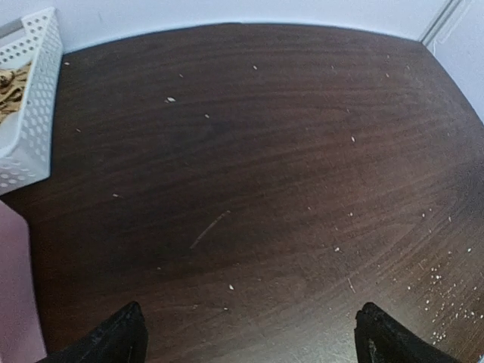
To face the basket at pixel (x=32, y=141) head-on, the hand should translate 23 centimeters to the left and 5 centimeters up.
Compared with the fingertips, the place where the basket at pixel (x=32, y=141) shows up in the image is higher.
